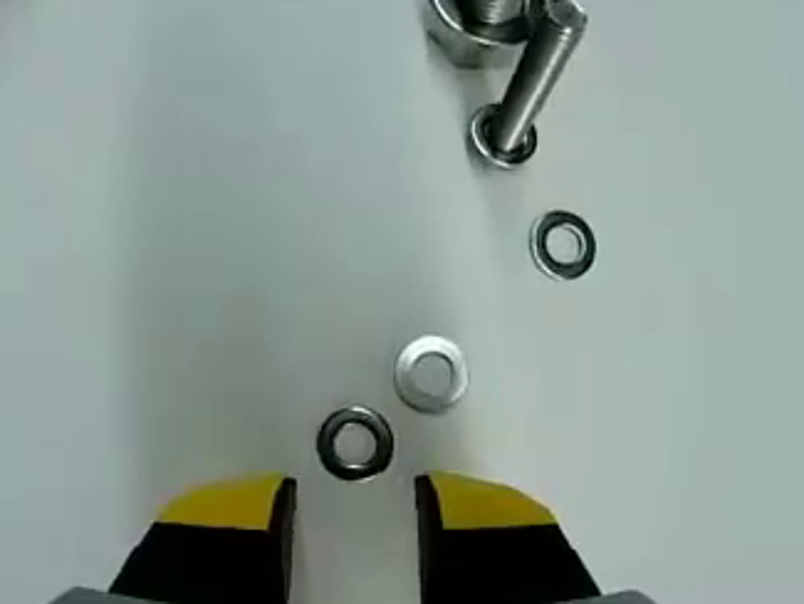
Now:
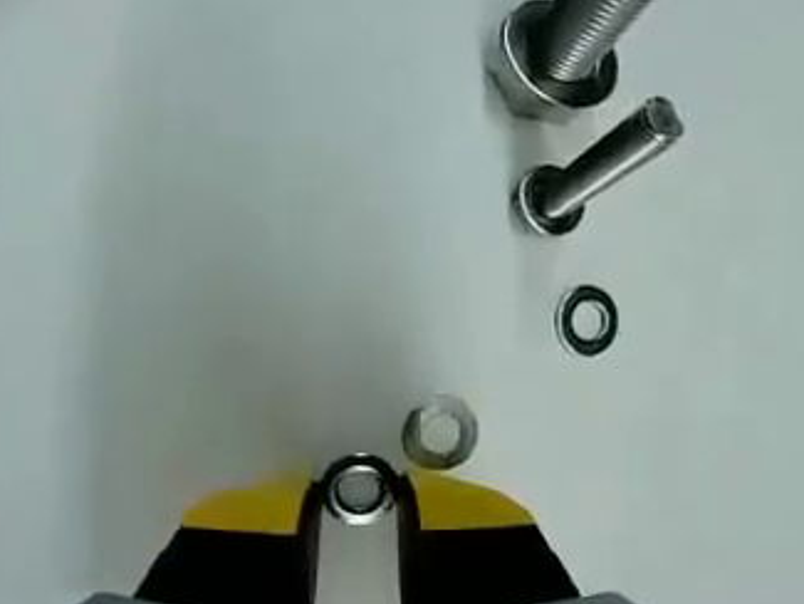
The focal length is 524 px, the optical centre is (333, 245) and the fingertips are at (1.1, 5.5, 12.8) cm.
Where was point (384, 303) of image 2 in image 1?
[358, 257]
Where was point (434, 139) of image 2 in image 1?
[385, 102]
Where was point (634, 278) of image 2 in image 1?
[605, 198]
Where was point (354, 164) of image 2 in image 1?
[314, 137]
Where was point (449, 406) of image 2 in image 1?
[436, 345]
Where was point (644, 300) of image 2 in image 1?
[617, 218]
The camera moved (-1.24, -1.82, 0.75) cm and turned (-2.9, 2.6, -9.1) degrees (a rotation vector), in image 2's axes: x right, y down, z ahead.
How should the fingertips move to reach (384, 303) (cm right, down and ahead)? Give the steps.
Match in image 1: (358, 257)
Lens distortion: small
Corrected for the turn = (358, 257) rotated by (2.9, -2.6, 9.1) degrees = (334, 232)
Parallax in y = 232 - 303 = -71 px
Pixels from centre = 232 - 245 = -13 px
Depth = (focal length · move down - pixels from centre · move ahead) / parallax = (524 · (-1.82) - (-13) · 0.75) / (-71) = (-953.68 - (-9.75)) / (-71) = -943.93 / (-71) = 13.3 cm
Right of the camera = (x - centre x) · depth / focal length = (384 - 333) · 13.3 / 524 = 1.3 cm
Down from the camera = (y - centre y) · depth / focal length = (303 - 245) · 13.3 / 524 = 1.5 cm
Offset = (right, down, depth) - fingertips = (1.3, 1.5, 13.3) - (1.1, 5.5, 12.8) = (0.2, -4.0, 0.5) cm
If I closed now, would that point be between the fingertips? no
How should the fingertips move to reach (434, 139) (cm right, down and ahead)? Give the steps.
Match in image 1: (385, 102)
Lens distortion: small
Corrected for the turn = (385, 102) rotated by (2.9, -2.6, 9.1) degrees = (386, 82)
Parallax in y = 82 - 139 = -57 px
Pixels from centre = 82 - 245 = -163 px
Depth = (focal length · move down - pixels from centre · move ahead) / parallax = (524 · (-1.82) - (-163) · 0.75) / (-57) = (-953.68 - (-122.25)) / (-57) = -831.43 / (-57) = 14.6 cm
Right of the camera = (x - centre x) · depth / focal length = (434 - 333) · 14.6 / 524 = 2.8 cm
Down from the camera = (y - centre y) · depth / focal length = (139 - 245) · 14.6 / 524 = -3.0 cm
Offset = (right, down, depth) - fingertips = (2.8, -3.0, 14.6) - (1.1, 5.5, 12.8) = (1.7, -8.5, 1.8) cm
If I closed now, would that point be between the fingertips? no
